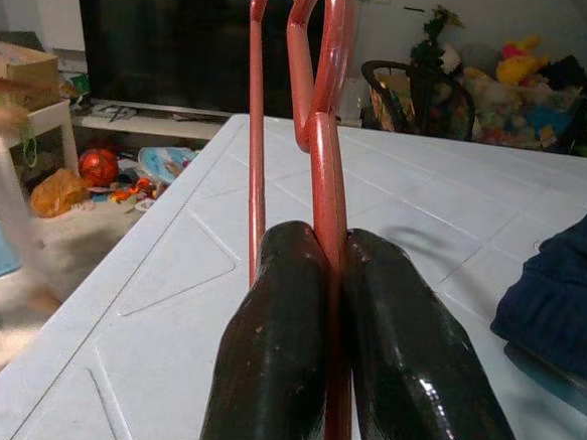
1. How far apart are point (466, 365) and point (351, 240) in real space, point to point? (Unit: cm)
4 centimetres
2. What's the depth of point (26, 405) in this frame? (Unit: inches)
8 inches
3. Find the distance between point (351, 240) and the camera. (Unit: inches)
3 inches
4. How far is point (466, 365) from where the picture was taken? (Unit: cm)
6 centimetres
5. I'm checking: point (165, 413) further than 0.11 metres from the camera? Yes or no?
Yes
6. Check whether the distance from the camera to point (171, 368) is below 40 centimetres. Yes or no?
Yes
